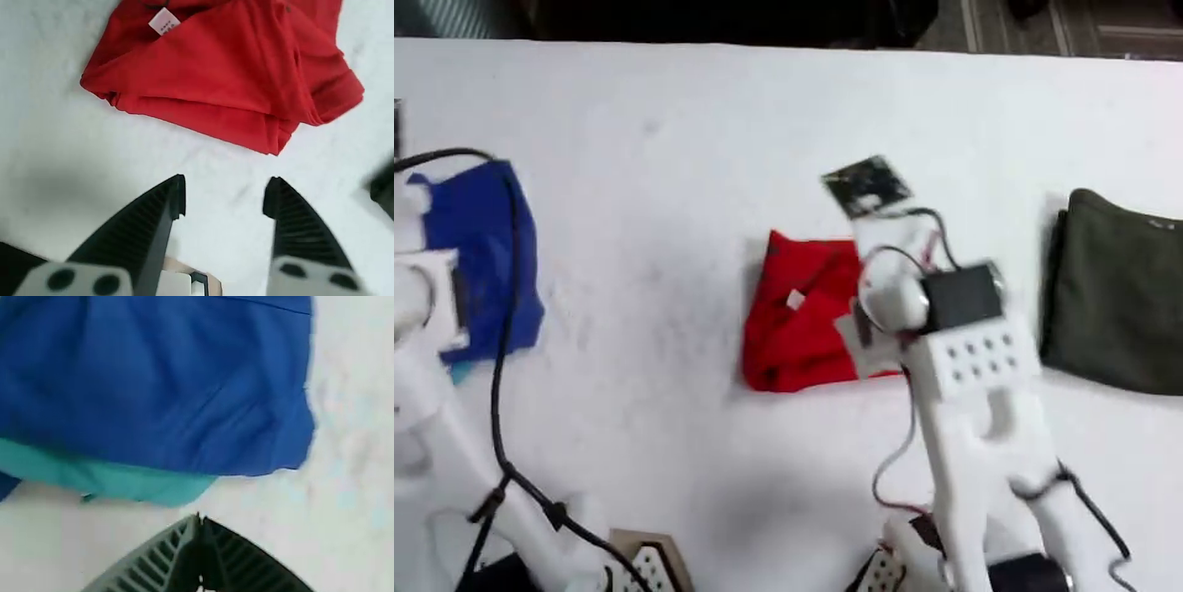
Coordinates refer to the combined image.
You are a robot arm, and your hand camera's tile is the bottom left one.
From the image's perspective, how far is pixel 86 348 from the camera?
0.883 feet

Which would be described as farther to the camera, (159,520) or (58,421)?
(159,520)

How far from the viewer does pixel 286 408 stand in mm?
273

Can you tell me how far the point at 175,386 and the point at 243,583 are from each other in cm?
18.7

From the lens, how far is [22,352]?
26.8 centimetres

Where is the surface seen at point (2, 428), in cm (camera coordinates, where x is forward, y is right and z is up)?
(26.5, -11.0, 0.9)

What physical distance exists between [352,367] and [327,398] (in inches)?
1.07

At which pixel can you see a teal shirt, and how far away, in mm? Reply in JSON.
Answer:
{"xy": [96, 476], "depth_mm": 286}

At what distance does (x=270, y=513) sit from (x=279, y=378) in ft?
0.293

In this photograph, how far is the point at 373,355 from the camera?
0.967 feet

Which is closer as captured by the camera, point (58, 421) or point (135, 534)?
point (58, 421)

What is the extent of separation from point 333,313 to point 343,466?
0.346 feet

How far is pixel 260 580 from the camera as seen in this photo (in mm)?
104

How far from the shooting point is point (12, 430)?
0.266 metres

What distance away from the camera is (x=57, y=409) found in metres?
0.265

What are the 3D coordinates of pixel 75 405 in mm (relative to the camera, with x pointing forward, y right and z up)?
(266, -70, 22)

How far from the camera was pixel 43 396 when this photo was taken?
26.4 centimetres
